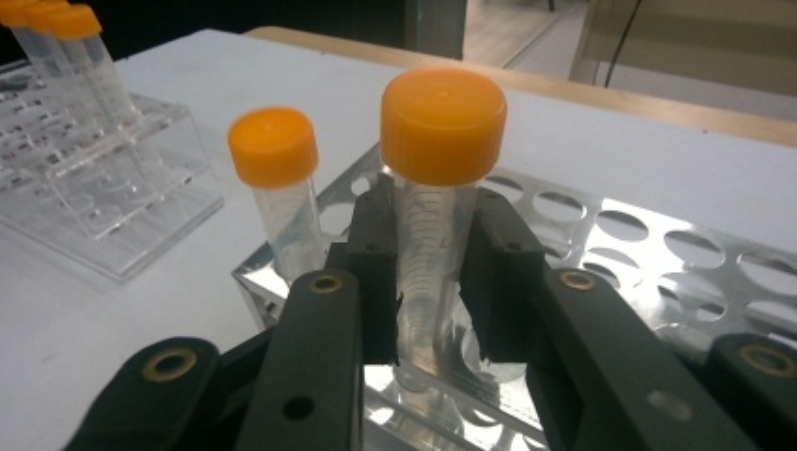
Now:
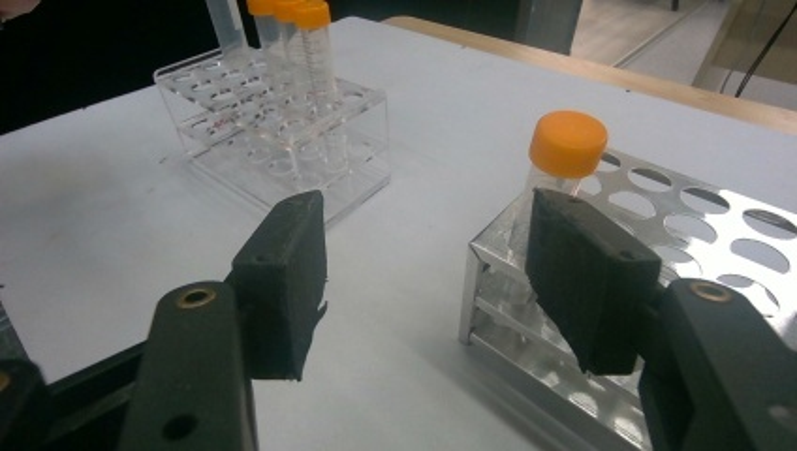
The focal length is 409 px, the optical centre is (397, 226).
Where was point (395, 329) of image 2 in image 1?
hidden
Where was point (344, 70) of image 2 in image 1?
[191, 87]
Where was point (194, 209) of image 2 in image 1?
out of view
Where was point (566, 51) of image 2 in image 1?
[459, 56]
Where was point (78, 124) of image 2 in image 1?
out of view
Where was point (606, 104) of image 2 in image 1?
hidden
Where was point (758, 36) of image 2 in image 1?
[613, 30]
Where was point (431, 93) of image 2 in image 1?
[283, 103]
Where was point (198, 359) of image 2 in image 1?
on the gripper
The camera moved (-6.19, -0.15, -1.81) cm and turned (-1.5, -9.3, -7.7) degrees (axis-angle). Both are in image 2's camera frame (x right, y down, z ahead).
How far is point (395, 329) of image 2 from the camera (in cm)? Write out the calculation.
Match in image 1: hidden, so can't triangulate
Depth ≈ 21.8 cm
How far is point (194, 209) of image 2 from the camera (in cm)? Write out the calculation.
Match in image 1: out of view, so can't triangulate
Depth ≈ 29.3 cm
